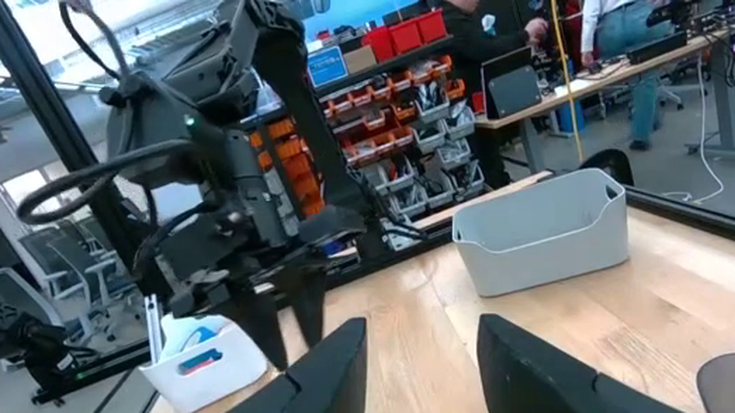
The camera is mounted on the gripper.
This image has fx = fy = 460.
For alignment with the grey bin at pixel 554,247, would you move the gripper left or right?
Right
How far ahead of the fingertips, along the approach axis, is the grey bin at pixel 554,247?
38.0 cm
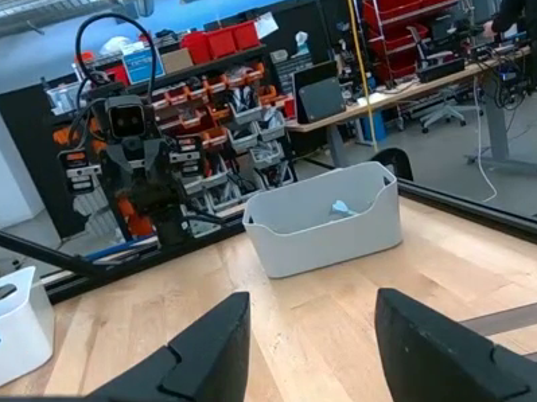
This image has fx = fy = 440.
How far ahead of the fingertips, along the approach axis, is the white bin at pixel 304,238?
39.2 cm
